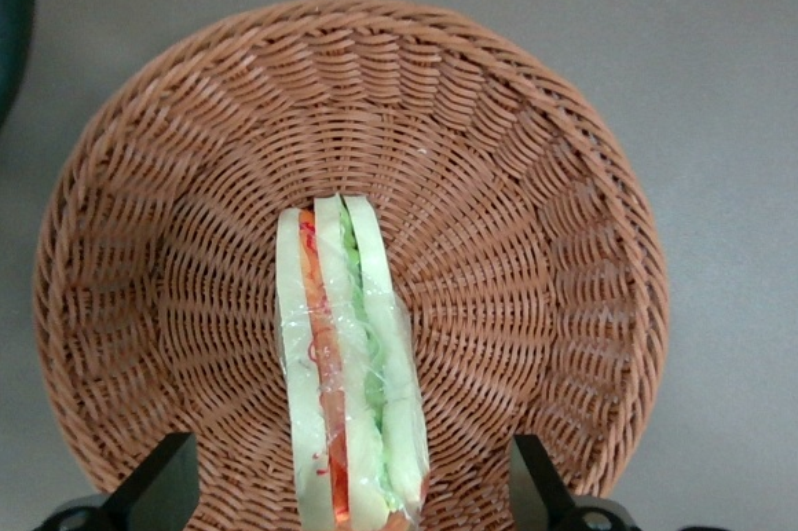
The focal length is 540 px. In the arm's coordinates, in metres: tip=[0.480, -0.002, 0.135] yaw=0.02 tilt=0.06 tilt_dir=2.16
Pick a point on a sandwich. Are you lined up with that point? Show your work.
Sandwich: pixel (348, 380)
Going straight down, the gripper lands at: (367, 402)
Error right in the picture ≈ -0.008 m
Error up in the picture ≈ 0.006 m
Picture right, in the arm's axes = (cos(yaw), sin(yaw)) = (cos(0.02), sin(0.02)) = (1.000, 0.020)
Picture up, in the arm's axes = (-sin(yaw), cos(yaw)) = (-0.020, 1.000)
Move = error right × picture right + error up × picture up = -0.008 × (1.000, 0.020) + 0.006 × (-0.020, 1.000) = (-0.008, 0.006) m
Goal = tip + move = (0.480, -0.002) + (-0.008, 0.006) = (0.472, 0.004) m
Length of the move = √((-0.008)² + 0.006²) = 0.010 m
Lined up (within 0.02 m)? 0.010 < 0.02, so yes
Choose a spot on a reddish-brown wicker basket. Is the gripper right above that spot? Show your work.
Reddish-brown wicker basket: pixel (545, 209)
Going straight down, the gripper lands at: (367, 402)
Error right in the picture ≈ 0.084 m
Error up in the picture ≈ 0.070 m
Picture right, in the arm's axes = (cos(yaw), sin(yaw)) = (cos(0.02), sin(0.02)) = (1.000, 0.020)
Picture up, in the arm's axes = (-sin(yaw), cos(yaw)) = (-0.020, 1.000)
Move = error right × picture right + error up × picture up = 0.084 × (1.000, 0.020) + 0.070 × (-0.020, 1.000) = (0.083, 0.072) m
Goal = tip + move = (0.480, -0.002) + (0.083, 0.072) = (0.563, 0.070) m
Length of the move = √(0.083² + 0.072²) = 0.110 m
Lined up (within 0.02 m)? 0.110 ≥ 0.02, so no
